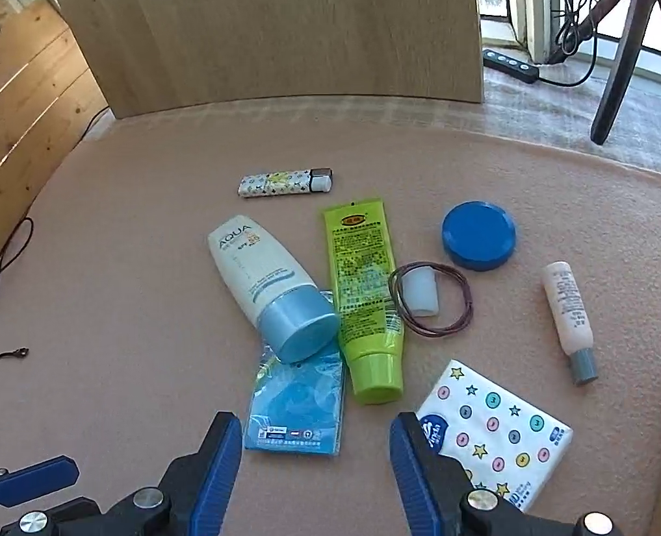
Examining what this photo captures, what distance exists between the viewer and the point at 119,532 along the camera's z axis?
0.186 ft

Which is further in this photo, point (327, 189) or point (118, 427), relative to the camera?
point (327, 189)

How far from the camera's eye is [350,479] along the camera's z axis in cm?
19.8

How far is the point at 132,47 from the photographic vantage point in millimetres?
441

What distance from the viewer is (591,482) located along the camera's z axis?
158 mm

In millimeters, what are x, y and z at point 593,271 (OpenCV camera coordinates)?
(172, -3, 223)

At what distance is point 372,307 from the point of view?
23.9 centimetres

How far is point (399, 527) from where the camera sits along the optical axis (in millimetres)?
176

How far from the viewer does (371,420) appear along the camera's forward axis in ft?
0.703

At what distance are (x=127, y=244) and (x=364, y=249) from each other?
0.248 m

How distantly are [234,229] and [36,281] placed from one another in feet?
1.012

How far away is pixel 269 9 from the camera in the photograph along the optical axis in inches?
13.65

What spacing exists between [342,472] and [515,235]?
0.180 meters

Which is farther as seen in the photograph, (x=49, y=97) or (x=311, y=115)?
(x=49, y=97)

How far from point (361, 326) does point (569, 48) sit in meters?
0.360

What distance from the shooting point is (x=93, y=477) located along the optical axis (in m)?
0.237

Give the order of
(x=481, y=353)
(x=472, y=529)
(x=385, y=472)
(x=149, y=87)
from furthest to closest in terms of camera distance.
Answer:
(x=149, y=87) > (x=481, y=353) > (x=385, y=472) > (x=472, y=529)

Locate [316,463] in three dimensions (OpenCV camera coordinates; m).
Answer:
(-0.008, 0.111, 0.208)

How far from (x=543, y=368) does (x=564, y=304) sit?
0.039 m

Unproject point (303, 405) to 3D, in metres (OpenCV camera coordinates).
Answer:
(-0.016, 0.079, 0.222)

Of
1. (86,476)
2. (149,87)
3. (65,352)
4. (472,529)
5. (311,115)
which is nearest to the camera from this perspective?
(472,529)

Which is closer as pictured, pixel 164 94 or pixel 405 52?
pixel 405 52

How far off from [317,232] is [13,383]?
1.186ft
